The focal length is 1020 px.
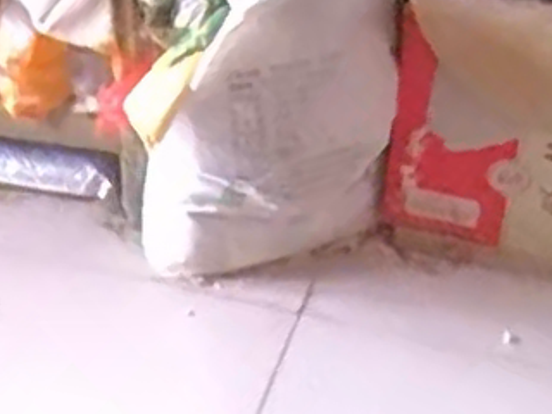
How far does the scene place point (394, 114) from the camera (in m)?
1.381

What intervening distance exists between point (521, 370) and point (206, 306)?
423 millimetres

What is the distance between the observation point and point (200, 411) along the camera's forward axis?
4.405 feet

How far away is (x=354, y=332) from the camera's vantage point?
54.74 inches

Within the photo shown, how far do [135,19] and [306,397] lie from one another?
1.742 ft

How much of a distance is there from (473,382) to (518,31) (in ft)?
1.452

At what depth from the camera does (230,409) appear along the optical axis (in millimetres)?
1320

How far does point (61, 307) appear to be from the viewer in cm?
150.6

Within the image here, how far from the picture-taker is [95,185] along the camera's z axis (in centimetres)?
154.8

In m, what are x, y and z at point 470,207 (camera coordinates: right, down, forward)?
(0.263, 0.001, 1.418)

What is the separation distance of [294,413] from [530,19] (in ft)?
1.865

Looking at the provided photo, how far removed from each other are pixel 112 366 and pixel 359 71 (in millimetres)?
541

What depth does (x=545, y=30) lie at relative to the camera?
127.2 centimetres

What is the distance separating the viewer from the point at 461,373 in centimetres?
132.9

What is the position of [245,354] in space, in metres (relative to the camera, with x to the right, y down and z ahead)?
(-0.042, 0.197, 1.362)

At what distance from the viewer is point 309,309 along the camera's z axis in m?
1.415

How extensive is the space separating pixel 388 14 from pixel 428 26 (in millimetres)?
56

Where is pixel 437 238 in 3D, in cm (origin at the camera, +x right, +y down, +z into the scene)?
(22.9, 4.6, 148.4)
